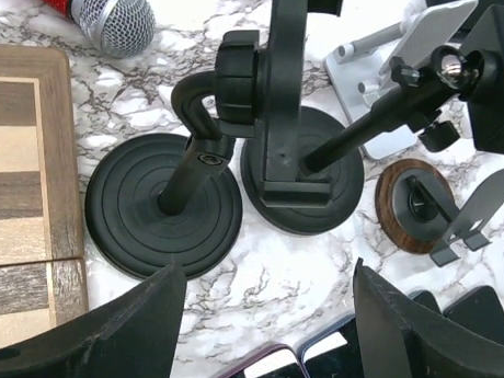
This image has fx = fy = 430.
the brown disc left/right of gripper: right
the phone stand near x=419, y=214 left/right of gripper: right
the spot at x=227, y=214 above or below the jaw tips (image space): above
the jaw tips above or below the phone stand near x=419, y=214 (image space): below
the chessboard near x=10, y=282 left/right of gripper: left
